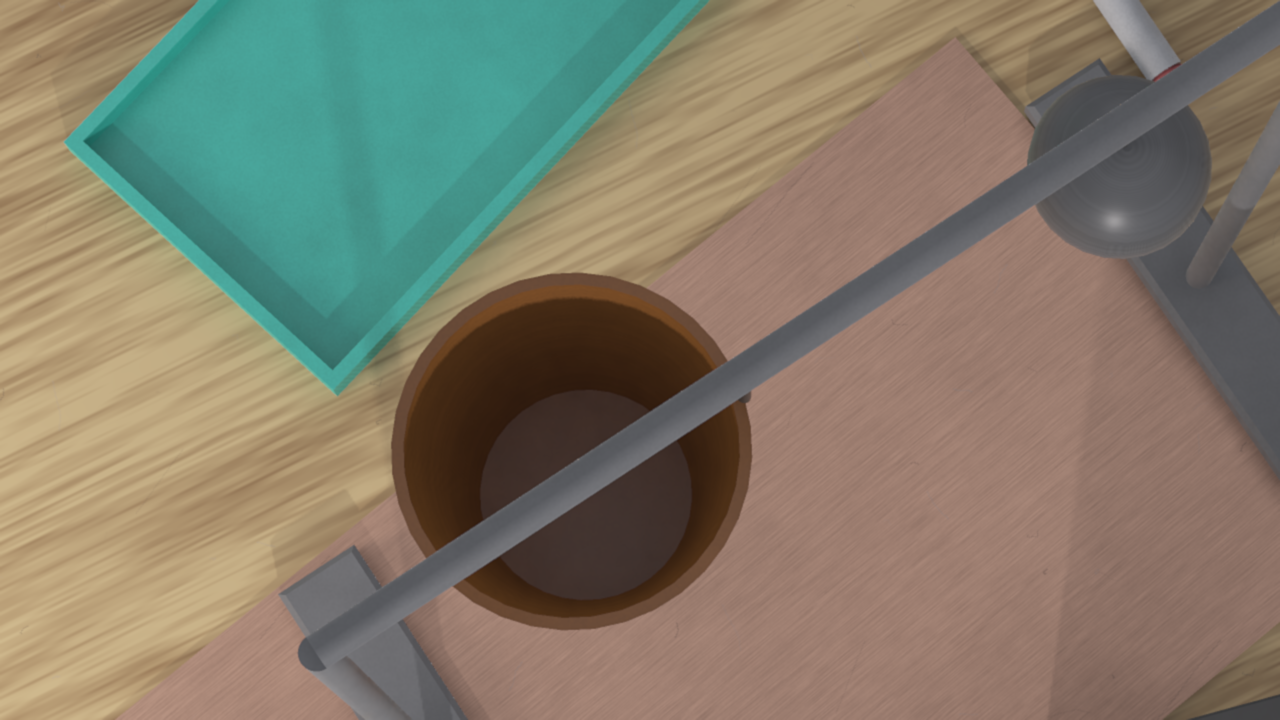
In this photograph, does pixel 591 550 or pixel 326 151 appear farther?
pixel 326 151

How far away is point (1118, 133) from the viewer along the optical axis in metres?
0.969

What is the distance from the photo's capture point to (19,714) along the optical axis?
1380 mm

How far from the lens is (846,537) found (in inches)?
54.31

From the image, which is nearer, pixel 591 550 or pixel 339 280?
pixel 591 550

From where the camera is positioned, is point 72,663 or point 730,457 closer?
point 730,457

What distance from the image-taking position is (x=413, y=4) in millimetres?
1413

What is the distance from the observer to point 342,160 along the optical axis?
4.609 feet

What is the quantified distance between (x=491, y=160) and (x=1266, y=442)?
0.276m

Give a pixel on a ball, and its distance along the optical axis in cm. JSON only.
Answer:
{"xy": [1129, 180], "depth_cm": 100.1}

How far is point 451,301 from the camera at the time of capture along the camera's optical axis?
4.589 feet

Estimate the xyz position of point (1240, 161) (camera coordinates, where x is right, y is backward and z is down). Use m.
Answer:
(0.203, -1.399, -0.067)

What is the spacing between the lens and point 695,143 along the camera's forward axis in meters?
1.405

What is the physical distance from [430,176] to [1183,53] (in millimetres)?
259

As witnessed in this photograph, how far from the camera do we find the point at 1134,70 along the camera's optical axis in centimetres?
140.5

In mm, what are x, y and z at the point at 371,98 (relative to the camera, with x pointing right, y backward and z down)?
(-91, -1408, -89)

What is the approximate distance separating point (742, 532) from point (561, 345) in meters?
0.343

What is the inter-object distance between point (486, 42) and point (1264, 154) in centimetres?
33.1
